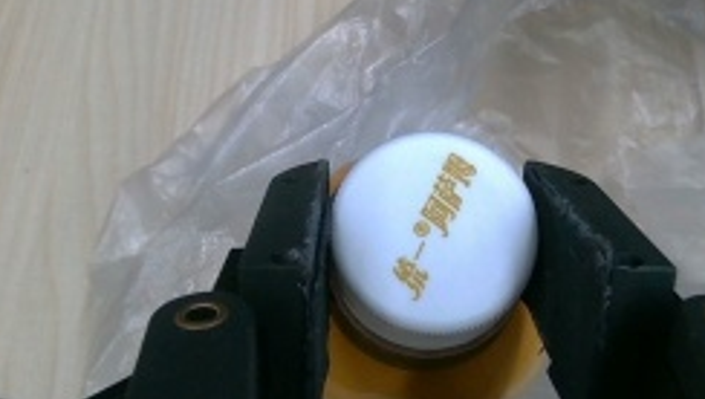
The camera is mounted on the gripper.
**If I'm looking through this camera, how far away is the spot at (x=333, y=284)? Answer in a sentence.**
It's about 9.2 cm away.

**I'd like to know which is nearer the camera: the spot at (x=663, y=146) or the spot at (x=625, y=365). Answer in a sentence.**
The spot at (x=625, y=365) is closer to the camera.

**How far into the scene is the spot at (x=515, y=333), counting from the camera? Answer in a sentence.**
It's roughly 9.9 cm from the lens.

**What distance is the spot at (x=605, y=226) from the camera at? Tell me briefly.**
Approximately 8.0 cm.

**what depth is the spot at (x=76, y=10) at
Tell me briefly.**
About 32.8 cm.

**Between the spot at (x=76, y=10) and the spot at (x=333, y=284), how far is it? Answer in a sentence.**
I'd say 29.8 cm.

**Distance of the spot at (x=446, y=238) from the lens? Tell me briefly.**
Estimated at 8.7 cm.

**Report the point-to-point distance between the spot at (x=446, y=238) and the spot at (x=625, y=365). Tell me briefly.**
Looks like 2.7 cm.

